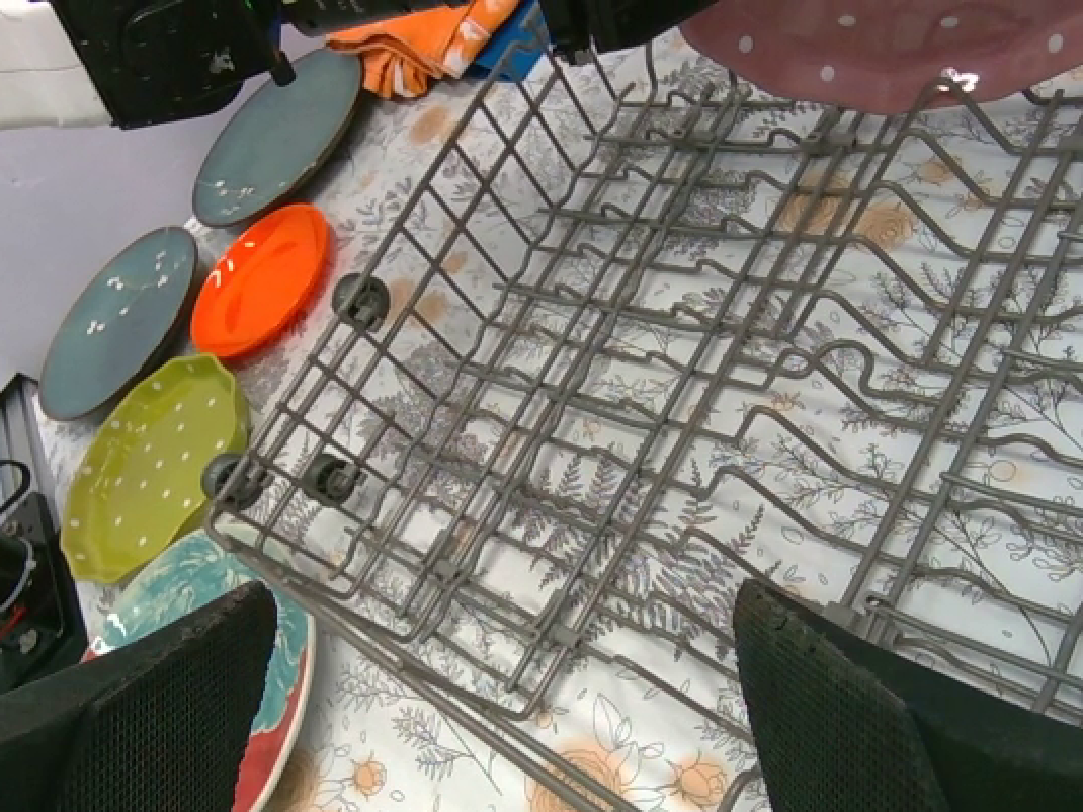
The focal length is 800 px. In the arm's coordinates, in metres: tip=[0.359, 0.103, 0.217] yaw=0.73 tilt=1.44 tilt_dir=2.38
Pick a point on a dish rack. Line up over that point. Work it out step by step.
Dish rack: at (685, 335)
Spot straight below the gripper: (775, 786)
Error right in the picture ≈ -0.008 m
Error up in the picture ≈ 0.223 m
Picture right, in the arm's axes = (cos(yaw), sin(yaw)) = (cos(0.73), sin(0.73)) = (0.745, 0.667)
Picture up, in the arm's axes = (-sin(yaw), cos(yaw)) = (-0.667, 0.745)
Move = error right × picture right + error up × picture up = -0.008 × (0.745, 0.667) + 0.223 × (-0.667, 0.745) = (-0.155, 0.161) m
Target = tip + move = (0.359, 0.103) + (-0.155, 0.161) = (0.204, 0.264) m
Length of the move = √((-0.155)² + 0.161²) = 0.223 m
Lined up to begin with (within 0.02 m)? 0.223 ≥ 0.02, so no
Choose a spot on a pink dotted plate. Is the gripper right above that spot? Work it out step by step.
Pink dotted plate: at (865, 55)
Spot straight below the gripper: (775, 786)
Error right in the picture ≈ 0.106 m
Error up in the picture ≈ 0.291 m
Picture right, in the arm's axes = (cos(yaw), sin(yaw)) = (cos(0.73), sin(0.73)) = (0.745, 0.667)
Picture up, in the arm's axes = (-sin(yaw), cos(yaw)) = (-0.667, 0.745)
Move = error right × picture right + error up × picture up = 0.106 × (0.745, 0.667) + 0.291 × (-0.667, 0.745) = (-0.115, 0.287) m
Target = tip + move = (0.359, 0.103) + (-0.115, 0.287) = (0.244, 0.390) m
Length of the move = √((-0.115)² + 0.287²) = 0.309 m
Lined up (within 0.02 m)? 0.309 ≥ 0.02, so no
